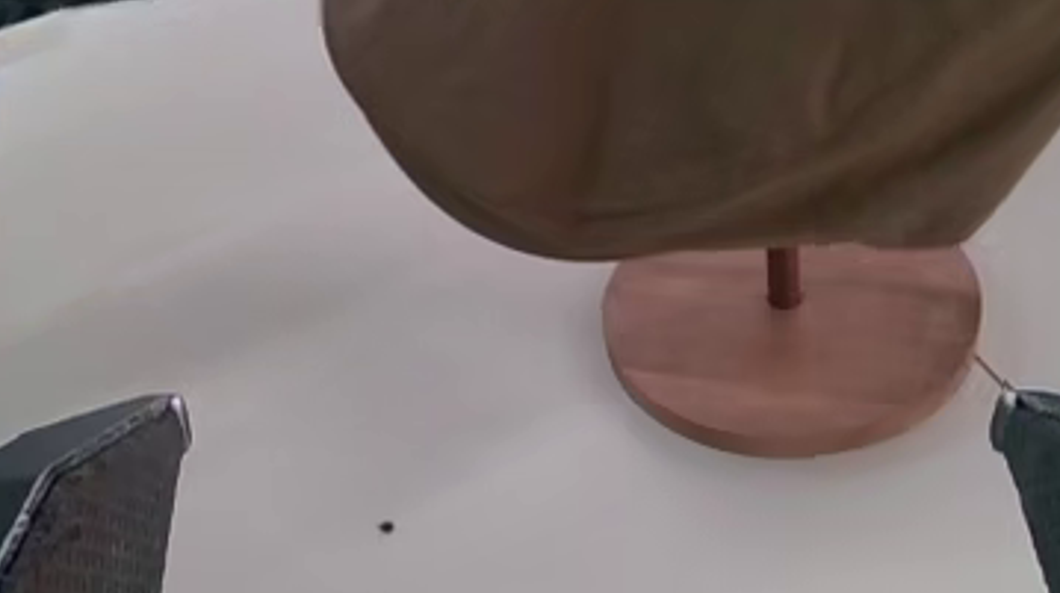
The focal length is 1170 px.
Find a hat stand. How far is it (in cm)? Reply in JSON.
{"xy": [822, 364], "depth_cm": 42.3}
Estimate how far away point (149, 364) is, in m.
0.520
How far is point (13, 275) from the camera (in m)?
0.608
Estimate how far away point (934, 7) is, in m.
0.274
